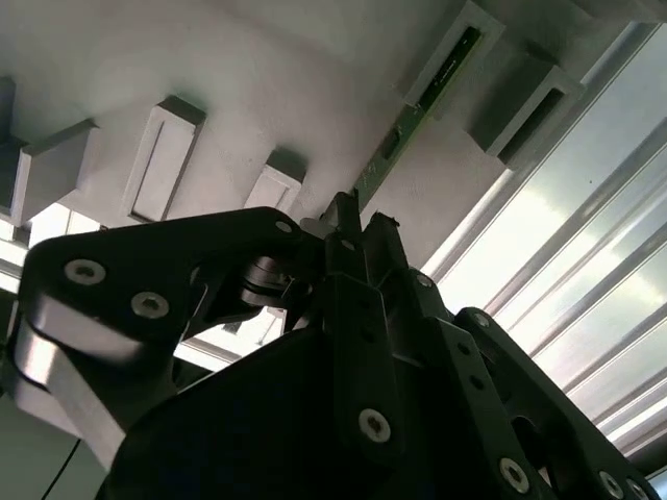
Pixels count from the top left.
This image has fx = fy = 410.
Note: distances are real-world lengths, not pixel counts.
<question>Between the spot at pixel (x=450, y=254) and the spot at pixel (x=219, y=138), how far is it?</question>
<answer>Looks like 4.8 in.</answer>
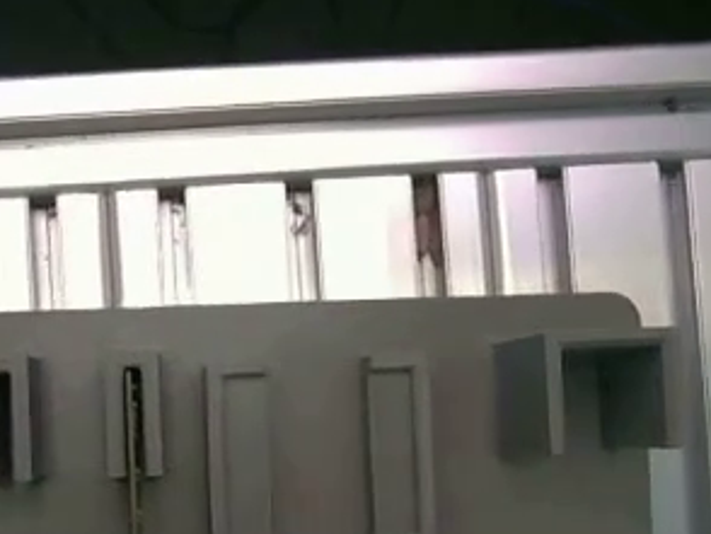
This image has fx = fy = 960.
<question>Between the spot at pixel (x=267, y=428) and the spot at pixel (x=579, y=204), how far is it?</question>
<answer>Looks like 4.8 in.</answer>
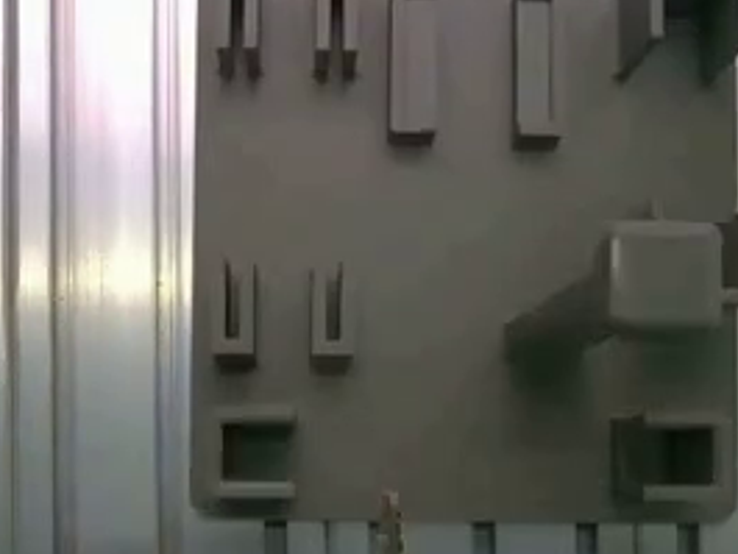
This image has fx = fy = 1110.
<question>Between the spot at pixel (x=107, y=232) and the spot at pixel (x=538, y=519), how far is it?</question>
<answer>Looks like 7.8 in.</answer>
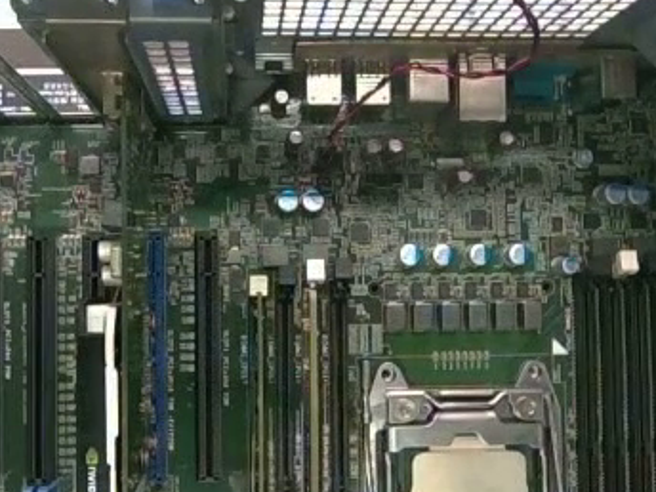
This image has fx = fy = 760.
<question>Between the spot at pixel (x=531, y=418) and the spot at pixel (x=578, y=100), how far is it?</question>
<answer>Looks like 4.8 in.</answer>
